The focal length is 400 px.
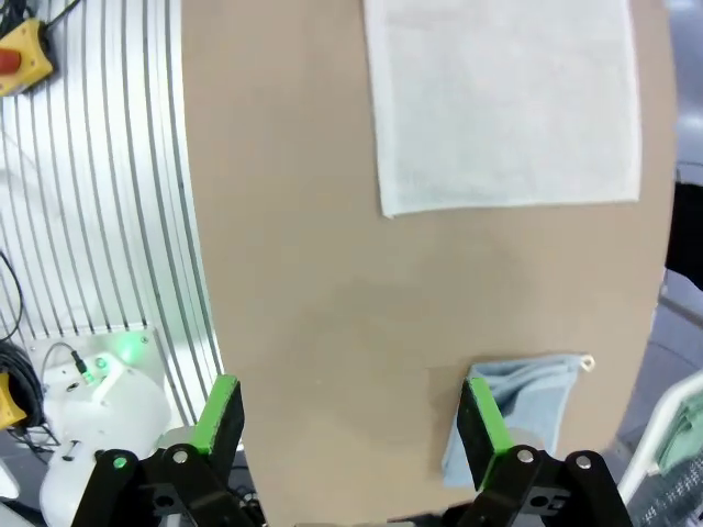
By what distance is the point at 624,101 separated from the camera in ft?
1.191

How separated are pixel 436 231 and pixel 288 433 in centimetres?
27.3

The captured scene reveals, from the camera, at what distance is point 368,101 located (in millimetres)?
325

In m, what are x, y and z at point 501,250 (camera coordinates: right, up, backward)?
(0.154, 0.021, -0.392)

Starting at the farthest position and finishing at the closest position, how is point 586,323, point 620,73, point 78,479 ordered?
point 586,323 > point 620,73 > point 78,479

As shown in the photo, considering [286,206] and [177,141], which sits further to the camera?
[177,141]

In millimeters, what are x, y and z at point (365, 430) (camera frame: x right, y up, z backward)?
(14, -186, -436)

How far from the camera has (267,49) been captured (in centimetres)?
29.6

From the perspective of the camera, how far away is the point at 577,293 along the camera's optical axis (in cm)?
43.0

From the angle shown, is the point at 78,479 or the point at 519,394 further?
the point at 519,394

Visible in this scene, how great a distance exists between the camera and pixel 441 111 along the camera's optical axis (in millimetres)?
338

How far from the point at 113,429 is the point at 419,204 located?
435 mm

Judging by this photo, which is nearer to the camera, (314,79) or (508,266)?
(314,79)

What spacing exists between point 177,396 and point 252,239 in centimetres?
33.4

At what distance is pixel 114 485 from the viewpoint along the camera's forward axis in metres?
0.072

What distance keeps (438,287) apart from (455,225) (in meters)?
0.064

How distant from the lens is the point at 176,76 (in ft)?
1.325

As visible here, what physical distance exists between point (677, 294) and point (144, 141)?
94.81 inches

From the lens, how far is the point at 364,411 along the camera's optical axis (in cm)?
42.6

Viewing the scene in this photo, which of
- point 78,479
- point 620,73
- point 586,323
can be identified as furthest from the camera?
point 586,323

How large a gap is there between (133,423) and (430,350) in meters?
0.382

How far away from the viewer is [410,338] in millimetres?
406

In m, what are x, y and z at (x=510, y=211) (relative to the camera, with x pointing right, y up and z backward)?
(0.160, 0.061, -0.380)
